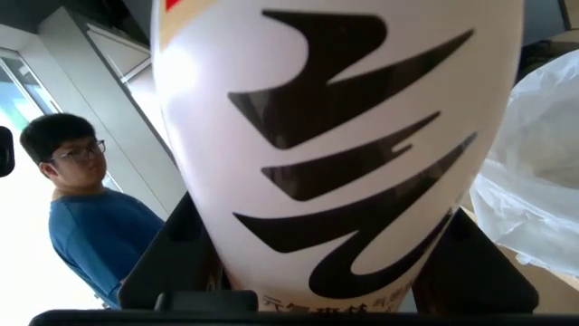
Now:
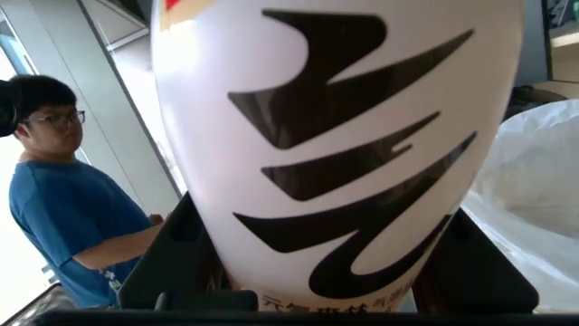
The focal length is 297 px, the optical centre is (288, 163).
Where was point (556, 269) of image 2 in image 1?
out of view
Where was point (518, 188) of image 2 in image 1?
[546, 150]
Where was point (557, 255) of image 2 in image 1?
out of view
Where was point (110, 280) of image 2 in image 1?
hidden
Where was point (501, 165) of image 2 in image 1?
[522, 128]
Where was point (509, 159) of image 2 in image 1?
[530, 121]
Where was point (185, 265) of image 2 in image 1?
on the gripper
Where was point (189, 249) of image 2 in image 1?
on the gripper
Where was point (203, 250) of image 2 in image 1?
on the gripper
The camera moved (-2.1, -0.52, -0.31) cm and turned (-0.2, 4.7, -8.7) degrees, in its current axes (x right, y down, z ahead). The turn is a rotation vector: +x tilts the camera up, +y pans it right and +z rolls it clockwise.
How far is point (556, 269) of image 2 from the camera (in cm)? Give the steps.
Same point in image 1: out of view, so can't triangulate
Estimated depth ~ 28.5 cm
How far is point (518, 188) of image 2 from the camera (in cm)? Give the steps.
Same point in image 1: (546, 150)
Lens distortion: small
Corrected for the turn = (546, 150) rotated by (0.2, -4.7, 8.7) degrees = (505, 185)
Shift in x = 505 - 518 = -13 px
Pixels from centre = 505 - 288 = 217 px
Depth = (focal length * move right - pixels from centre * move ahead) / shift = (297 * (-2.1) - 217 * (-0.31)) / (-13) = (-623.7 - (-67.27)) / (-13) = -556.43 / (-13) = 42.8 cm
